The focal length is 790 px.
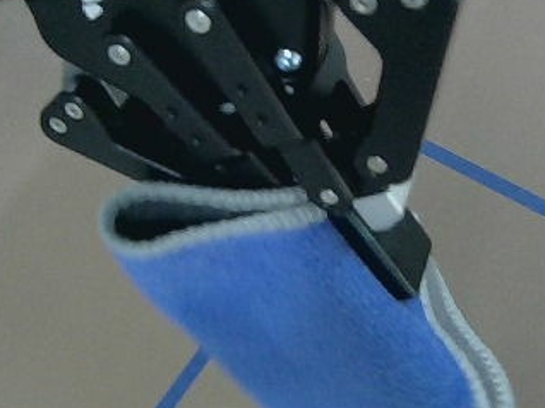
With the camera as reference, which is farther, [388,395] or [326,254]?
[388,395]

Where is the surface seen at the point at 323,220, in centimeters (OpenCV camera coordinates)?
(1.3, 0.4, 20.1)

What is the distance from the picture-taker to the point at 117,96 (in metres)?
0.203

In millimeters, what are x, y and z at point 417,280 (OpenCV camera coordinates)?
(39, 21, 217)

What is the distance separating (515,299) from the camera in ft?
1.536

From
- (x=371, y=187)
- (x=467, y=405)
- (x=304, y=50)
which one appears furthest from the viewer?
(x=467, y=405)

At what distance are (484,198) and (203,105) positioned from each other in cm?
35.0

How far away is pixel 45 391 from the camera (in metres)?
0.508

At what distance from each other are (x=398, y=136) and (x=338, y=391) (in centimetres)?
9.6

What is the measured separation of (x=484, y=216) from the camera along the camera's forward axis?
19.31 inches

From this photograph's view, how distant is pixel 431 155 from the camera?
1.687 ft

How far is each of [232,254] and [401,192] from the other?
49 mm

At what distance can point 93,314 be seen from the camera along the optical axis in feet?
1.710

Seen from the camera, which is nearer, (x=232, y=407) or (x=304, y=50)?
(x=304, y=50)

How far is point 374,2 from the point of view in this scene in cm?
14.7

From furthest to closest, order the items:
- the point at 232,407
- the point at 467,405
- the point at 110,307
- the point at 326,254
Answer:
the point at 110,307, the point at 232,407, the point at 467,405, the point at 326,254

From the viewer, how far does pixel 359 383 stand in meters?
0.234

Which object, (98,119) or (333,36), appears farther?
(98,119)

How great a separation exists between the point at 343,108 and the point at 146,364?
0.356 metres

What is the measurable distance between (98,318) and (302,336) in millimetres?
319

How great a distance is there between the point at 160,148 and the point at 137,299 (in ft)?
1.084

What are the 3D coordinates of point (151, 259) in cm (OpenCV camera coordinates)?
(-3.2, 1.4, 21.0)

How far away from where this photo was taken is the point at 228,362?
0.781ft
